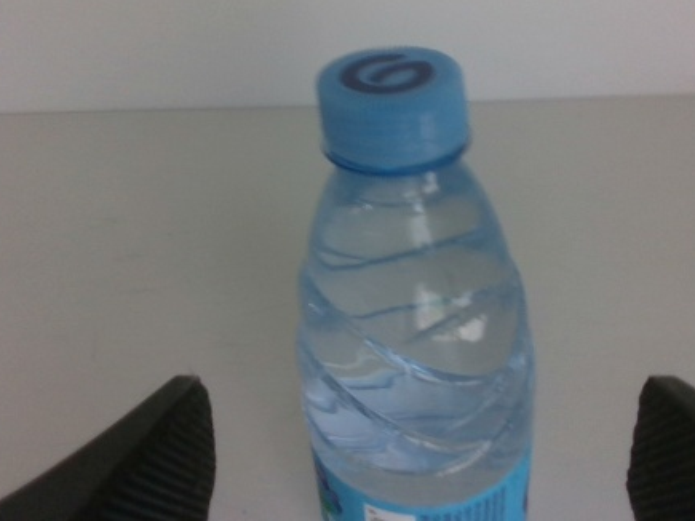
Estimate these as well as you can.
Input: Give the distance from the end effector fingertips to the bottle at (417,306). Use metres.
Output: 0.045
